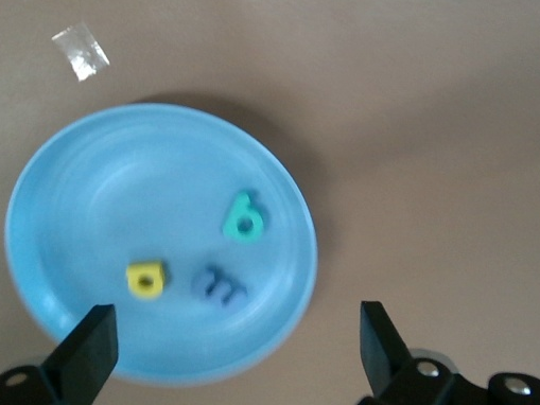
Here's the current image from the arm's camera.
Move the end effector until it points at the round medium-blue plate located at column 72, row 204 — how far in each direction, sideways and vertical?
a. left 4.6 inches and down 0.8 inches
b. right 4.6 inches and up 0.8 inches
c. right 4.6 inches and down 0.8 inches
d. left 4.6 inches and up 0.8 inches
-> d.
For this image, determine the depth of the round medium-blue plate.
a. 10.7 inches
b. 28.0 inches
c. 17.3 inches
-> a.
